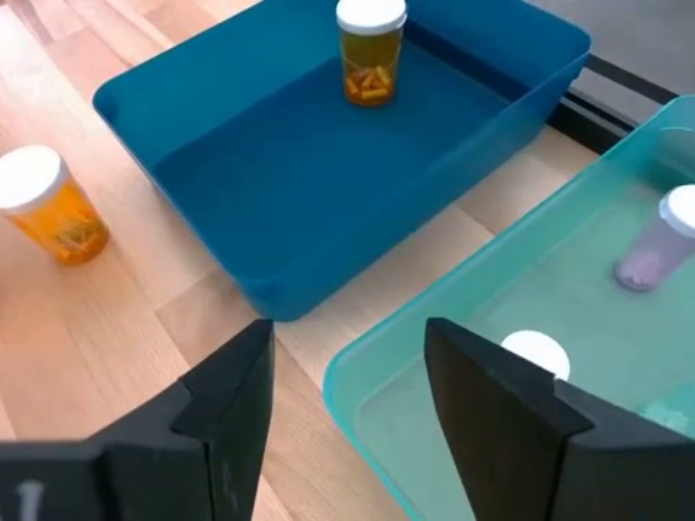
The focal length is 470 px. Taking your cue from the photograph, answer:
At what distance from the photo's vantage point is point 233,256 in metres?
0.292

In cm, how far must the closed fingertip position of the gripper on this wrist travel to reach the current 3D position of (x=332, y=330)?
15.6

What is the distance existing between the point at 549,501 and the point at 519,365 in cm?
2.2

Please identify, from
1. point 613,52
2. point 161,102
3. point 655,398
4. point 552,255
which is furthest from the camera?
point 613,52

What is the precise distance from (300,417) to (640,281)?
0.197 meters

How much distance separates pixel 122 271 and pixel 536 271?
0.822ft

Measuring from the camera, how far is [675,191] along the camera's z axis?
0.762 ft

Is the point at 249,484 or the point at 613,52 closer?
the point at 249,484

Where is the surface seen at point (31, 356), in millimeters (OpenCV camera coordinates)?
(-184, 56, 259)

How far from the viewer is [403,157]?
1.081ft

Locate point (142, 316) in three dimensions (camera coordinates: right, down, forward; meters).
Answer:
(-0.122, 0.033, 0.272)

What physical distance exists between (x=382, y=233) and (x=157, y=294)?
14.1cm

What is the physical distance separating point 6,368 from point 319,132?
0.251 m

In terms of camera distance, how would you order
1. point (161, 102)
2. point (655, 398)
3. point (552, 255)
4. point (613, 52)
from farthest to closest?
point (613, 52) → point (161, 102) → point (552, 255) → point (655, 398)

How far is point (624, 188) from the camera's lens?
30.4cm

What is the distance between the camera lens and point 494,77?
0.351m

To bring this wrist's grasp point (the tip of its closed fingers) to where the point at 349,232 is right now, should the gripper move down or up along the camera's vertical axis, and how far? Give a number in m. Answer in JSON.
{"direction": "up", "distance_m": 0.032}

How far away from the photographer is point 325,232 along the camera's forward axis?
29.8cm

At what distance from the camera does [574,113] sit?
32.3cm

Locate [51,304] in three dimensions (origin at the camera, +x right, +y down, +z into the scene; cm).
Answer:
(-18.3, 2.7, 27.7)

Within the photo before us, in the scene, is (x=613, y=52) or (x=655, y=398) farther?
(x=613, y=52)

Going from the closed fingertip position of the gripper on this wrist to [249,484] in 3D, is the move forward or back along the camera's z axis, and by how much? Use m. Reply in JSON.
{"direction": "back", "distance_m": 0.031}

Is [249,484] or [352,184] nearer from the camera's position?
[249,484]

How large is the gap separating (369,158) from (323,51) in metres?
0.115

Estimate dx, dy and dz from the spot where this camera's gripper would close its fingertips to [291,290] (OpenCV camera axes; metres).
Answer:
(-0.029, -0.004, 0.118)

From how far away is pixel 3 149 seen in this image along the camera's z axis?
35.0cm

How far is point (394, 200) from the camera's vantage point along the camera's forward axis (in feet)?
0.765
